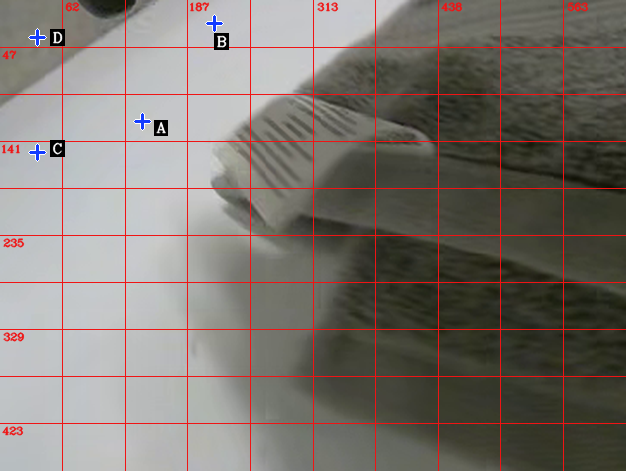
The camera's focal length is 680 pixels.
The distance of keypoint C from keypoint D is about 22 cm.
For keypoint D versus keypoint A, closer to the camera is keypoint A.
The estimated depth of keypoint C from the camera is 45 cm.
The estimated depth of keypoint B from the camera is 49 cm.
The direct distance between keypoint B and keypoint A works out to 13 cm.
